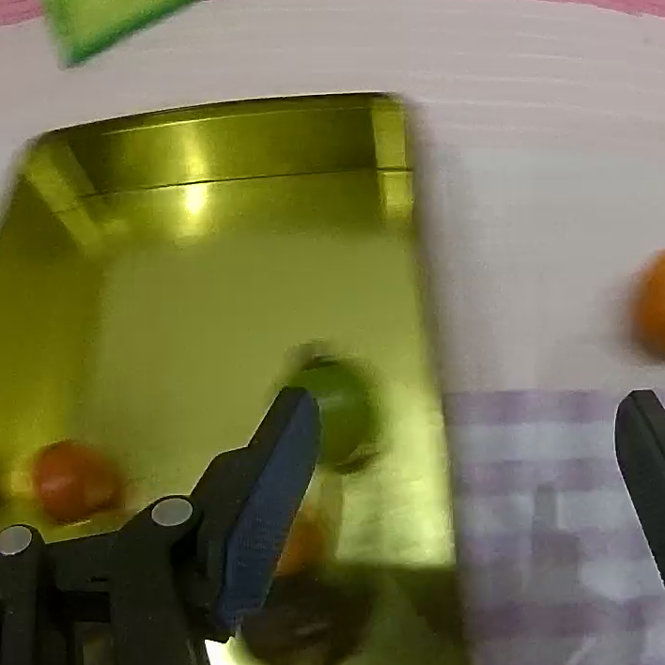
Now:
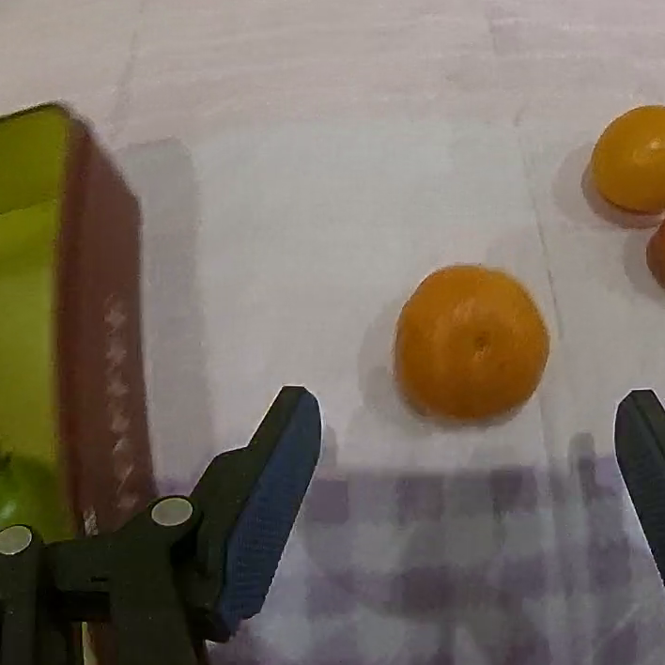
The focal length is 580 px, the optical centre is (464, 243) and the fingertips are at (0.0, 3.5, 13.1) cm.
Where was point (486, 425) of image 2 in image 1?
out of view
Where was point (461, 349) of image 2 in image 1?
out of view
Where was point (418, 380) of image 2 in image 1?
[648, 324]
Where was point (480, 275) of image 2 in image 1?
out of view
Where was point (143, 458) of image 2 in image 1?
[439, 371]
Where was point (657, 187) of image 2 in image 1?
out of view
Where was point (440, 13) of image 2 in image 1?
[620, 79]
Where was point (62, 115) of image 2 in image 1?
[394, 103]
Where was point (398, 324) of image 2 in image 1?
[630, 284]
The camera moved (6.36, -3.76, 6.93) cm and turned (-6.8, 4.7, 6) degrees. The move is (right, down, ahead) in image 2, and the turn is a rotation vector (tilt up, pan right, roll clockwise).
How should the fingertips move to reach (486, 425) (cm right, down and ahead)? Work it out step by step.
Match in image 1: out of view, so can't triangulate
Depth: about 15.4 cm
Right of the camera: about 0.6 cm
Down from the camera: about 5.0 cm
Offset = (right, down, depth) - fingertips = (0.6, 5.0, 15.4) - (0.0, 3.5, 13.1) = (0.6, 1.5, 2.3) cm
Is that point where the fingertips would close? no
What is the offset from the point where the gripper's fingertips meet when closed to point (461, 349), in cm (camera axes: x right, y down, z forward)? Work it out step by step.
Match in image 1: out of view, so can't triangulate
Depth: about 13.4 cm
Right of the camera = (x - centre x) * depth / focal length = (461 - 464) * 13.4 / 580 = -0.1 cm
Down from the camera = (y - centre y) * depth / focal length = (349 - 243) * 13.4 / 580 = 2.4 cm
Offset = (right, down, depth) - fingertips = (-0.1, 2.4, 13.4) - (0.0, 3.5, 13.1) = (-0.1, -1.1, 0.3) cm
Is that point where the fingertips would close? maybe
